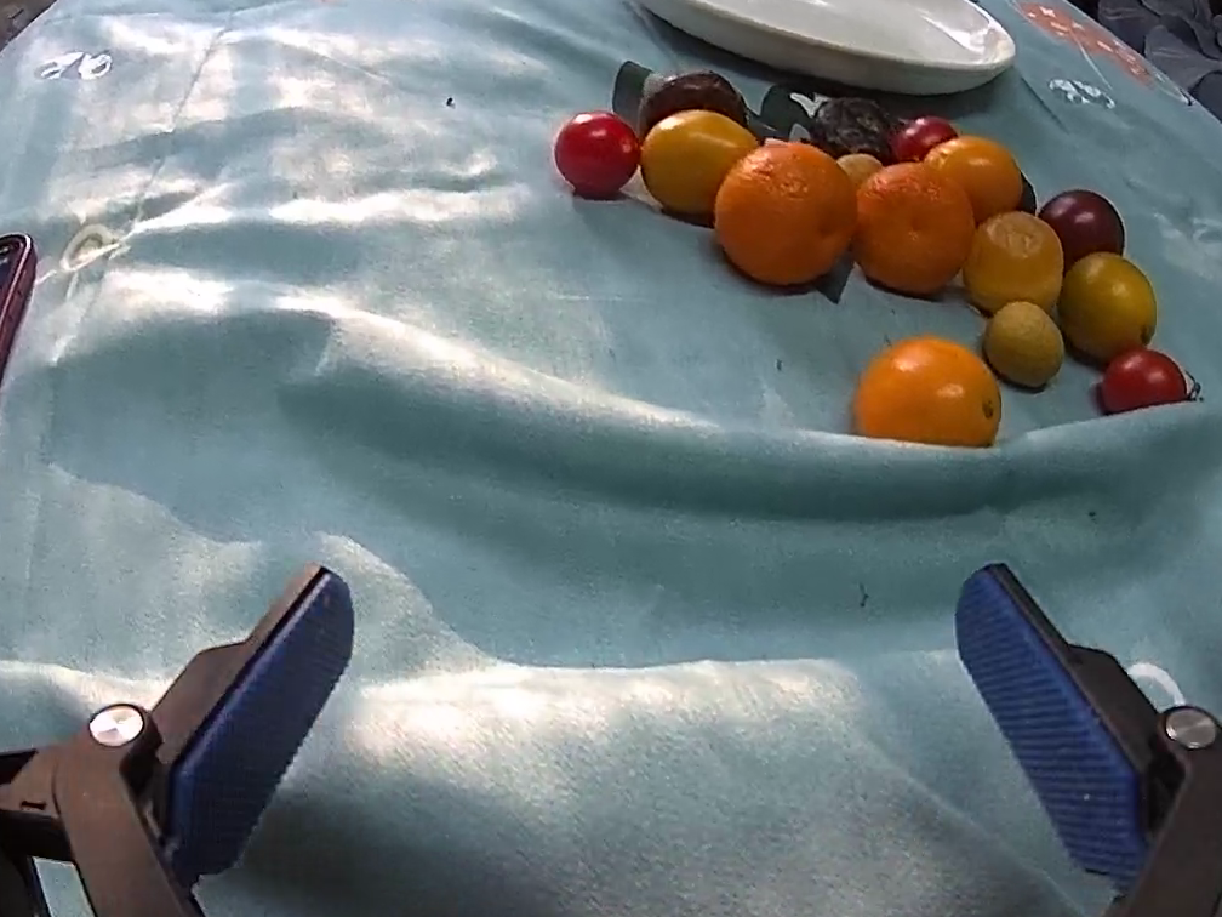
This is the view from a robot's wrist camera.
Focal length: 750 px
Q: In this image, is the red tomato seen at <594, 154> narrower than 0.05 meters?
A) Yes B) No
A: A)
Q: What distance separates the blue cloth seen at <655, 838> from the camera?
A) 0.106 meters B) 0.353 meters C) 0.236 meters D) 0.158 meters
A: A)
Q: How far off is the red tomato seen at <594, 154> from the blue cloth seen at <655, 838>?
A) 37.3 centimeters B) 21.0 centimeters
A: B)
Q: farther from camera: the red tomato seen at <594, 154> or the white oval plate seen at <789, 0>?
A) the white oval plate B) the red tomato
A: A)
